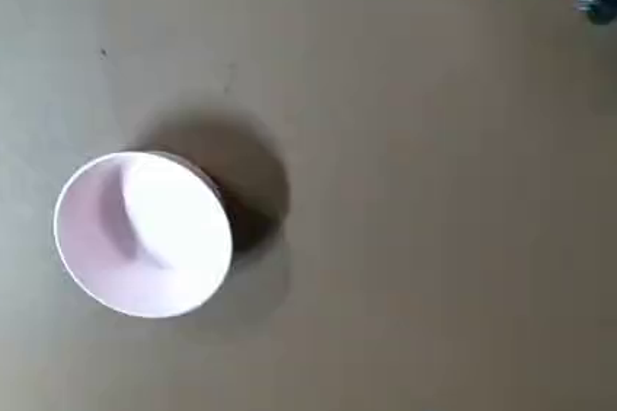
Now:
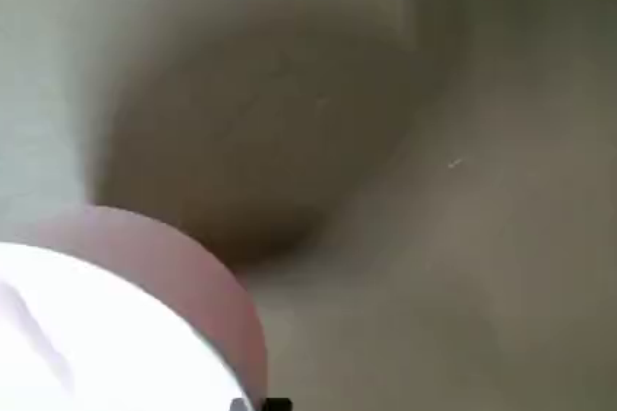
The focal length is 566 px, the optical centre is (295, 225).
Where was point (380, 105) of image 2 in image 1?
[224, 157]
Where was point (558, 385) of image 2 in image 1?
[302, 340]
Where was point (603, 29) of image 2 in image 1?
[329, 149]
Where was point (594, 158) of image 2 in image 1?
[324, 210]
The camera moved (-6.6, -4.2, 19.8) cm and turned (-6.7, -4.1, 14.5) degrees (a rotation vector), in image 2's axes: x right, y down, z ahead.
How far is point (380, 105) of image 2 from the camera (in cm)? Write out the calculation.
Match in image 1: (224, 157)
Lens distortion: small
Corrected for the turn = (224, 157) rotated by (6.7, 4.1, -14.5) degrees = (240, 105)
Parallax in x = 240 − 380 = -140 px
Pixels from centre = 240 − 295 = -55 px
Depth = (focal length × move right − pixels from centre × move ahead) ÷ parallax = (566 × (-6.6) − (-55) × 19.8) ÷ (-140) = (-3735.6 − (-1089)) ÷ (-140) = -2646.6 ÷ (-140) = 18.9 cm
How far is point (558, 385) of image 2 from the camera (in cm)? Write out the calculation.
Match in image 1: (302, 340)
Lens distortion: small
Corrected for the turn = (302, 340) rotated by (6.7, 4.1, -14.5) degrees = (362, 263)
Parallax in x = 362 − 558 = -196 px
Pixels from centre = 362 − 295 = 67 px
Depth = (focal length × move right − pixels from centre × move ahead) ÷ parallax = (566 × (-6.6) − 67 × 19.8) ÷ (-196) = (-3735.6 − 1326.6) ÷ (-196) = -5062.2 ÷ (-196) = 25.8 cm
